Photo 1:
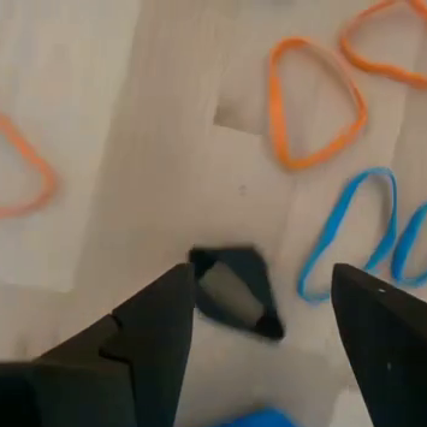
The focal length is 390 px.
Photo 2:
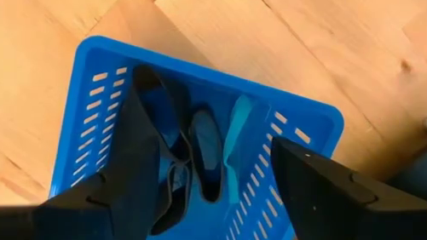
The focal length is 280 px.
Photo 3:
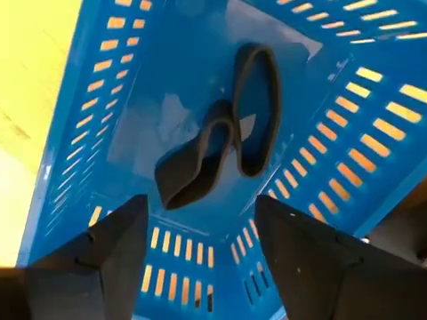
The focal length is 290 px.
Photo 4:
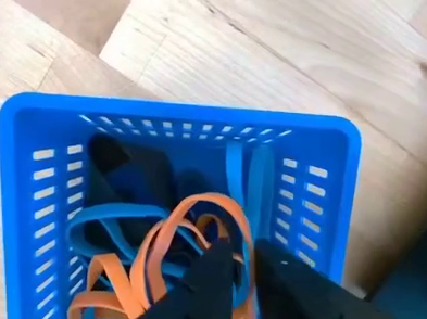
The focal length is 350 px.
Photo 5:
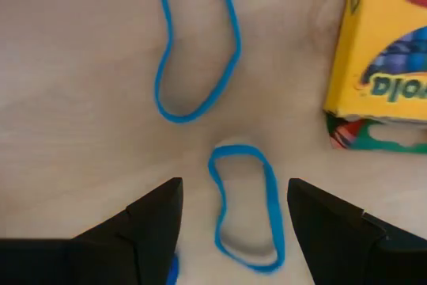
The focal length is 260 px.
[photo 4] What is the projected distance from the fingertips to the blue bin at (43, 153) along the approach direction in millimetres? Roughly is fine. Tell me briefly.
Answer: Approx. 25 mm.
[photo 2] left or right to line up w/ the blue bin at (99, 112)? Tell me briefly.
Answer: Should be left.
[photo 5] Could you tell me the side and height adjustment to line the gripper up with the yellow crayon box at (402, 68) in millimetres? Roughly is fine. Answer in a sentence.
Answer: Translate 62 mm to the right and 50 mm up.
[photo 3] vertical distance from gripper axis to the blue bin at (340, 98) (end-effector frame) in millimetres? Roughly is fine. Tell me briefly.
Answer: Looks like 35 mm up.
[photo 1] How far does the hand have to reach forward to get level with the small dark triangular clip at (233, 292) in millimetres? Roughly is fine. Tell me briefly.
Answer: 70 mm in the pointing direction.
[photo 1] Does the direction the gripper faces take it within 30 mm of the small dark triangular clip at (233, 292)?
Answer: nope
